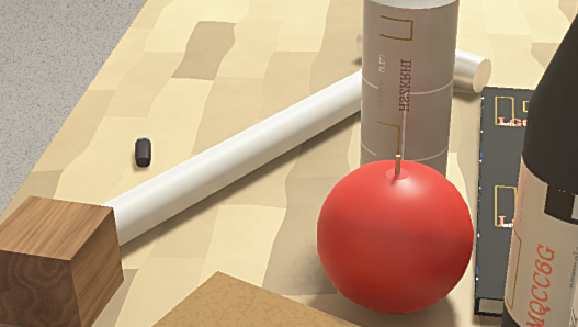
Question: I need to know if the plug at (143, 151) is closer than 10 inches to the camera.
Answer: Nope.

Question: Find the distance between the can at (408, 67) and the camera.
Answer: 19.6 inches.

Question: What distance is the cube at (53, 265) from the camera at?
Answer: 17.4 inches.

Question: What's the depth of the spot at (405, 146) in this frame?
Answer: 20.6 inches.

Question: What depth would a depth sensor at the camera report for the spot at (370, 124)?
Answer: 20.9 inches.

Question: How far does the spot at (119, 133) lie from the point of view of this shot?
Answer: 25.4 inches.

Question: Where along the depth axis is the spot at (56, 301), counting from the camera?
Answer: 17.9 inches.

